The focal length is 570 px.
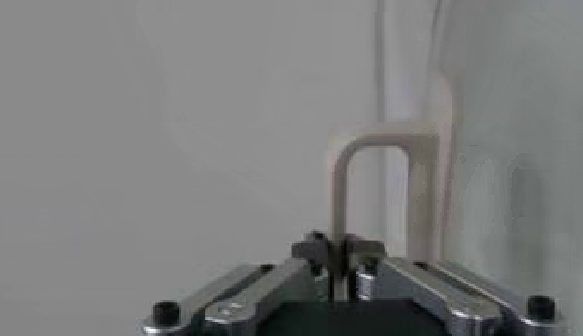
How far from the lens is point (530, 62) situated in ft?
0.71

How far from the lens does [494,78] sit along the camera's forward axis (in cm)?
25.2

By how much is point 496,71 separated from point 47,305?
0.57 m

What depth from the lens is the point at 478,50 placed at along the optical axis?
0.880 feet

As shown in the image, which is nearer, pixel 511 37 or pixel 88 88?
pixel 511 37

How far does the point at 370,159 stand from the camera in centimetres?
59.4

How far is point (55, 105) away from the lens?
57.9 centimetres

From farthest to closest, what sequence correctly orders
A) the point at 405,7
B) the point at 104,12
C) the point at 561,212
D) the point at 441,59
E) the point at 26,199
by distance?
the point at 26,199 → the point at 104,12 → the point at 405,7 → the point at 441,59 → the point at 561,212

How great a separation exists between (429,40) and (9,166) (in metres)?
0.45

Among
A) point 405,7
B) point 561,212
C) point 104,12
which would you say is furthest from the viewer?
point 104,12

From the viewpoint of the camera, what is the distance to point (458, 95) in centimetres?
30.8

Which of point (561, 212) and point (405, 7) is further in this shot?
point (405, 7)

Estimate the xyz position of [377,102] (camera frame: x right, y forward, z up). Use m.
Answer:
(0.089, 0.577, 0.068)

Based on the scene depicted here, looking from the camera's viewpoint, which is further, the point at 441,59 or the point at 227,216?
the point at 227,216

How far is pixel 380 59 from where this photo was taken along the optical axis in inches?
22.05

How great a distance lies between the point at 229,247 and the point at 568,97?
475 millimetres

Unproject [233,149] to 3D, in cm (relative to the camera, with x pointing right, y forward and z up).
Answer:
(-6.0, 59.2, 2.1)

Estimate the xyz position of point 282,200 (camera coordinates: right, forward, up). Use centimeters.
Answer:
(-0.9, 60.8, -3.4)

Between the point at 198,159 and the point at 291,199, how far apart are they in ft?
0.35

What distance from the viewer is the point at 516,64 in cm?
22.8

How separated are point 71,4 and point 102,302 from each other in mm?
321

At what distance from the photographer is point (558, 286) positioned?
211mm

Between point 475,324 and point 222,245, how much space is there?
48.6 centimetres
